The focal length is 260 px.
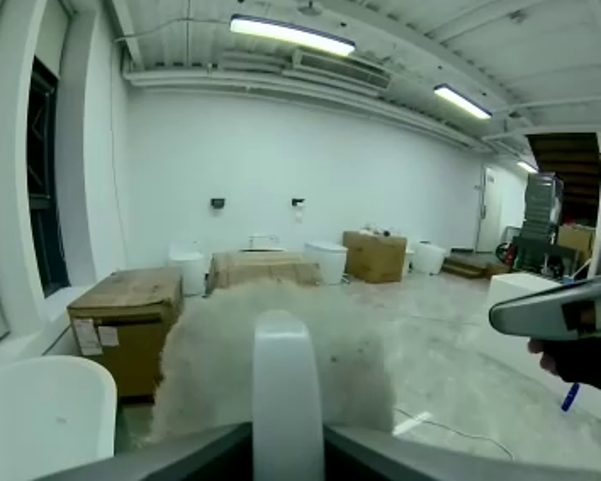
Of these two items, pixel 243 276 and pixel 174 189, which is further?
pixel 174 189

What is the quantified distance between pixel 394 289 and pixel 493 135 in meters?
3.964

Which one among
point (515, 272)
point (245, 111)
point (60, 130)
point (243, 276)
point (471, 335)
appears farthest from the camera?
point (515, 272)

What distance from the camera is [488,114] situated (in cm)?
333.4

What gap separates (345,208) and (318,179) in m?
0.625

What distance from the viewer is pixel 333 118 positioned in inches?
152.05

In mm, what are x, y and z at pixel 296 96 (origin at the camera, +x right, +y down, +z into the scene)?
(-35, -2017, 3531)

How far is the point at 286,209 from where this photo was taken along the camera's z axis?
3698 mm

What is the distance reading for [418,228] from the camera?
4750mm

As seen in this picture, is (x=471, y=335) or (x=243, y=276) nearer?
(x=243, y=276)

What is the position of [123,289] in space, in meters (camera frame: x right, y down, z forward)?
(-0.887, 0.212, 1.107)

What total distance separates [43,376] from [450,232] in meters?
6.118

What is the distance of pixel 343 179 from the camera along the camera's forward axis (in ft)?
13.184

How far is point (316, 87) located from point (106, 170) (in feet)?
8.578

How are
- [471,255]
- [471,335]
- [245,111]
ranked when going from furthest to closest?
[471,255]
[245,111]
[471,335]

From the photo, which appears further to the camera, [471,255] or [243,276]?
[471,255]

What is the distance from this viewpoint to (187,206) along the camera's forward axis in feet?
10.306

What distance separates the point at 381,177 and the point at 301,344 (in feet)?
14.864

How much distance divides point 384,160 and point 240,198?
2.450 metres

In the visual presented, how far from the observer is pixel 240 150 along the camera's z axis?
3.370 m

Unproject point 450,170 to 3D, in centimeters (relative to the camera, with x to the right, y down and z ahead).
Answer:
(299.0, -149.0, 496.5)

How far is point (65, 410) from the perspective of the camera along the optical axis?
467 millimetres

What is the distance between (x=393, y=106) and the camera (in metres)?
3.757
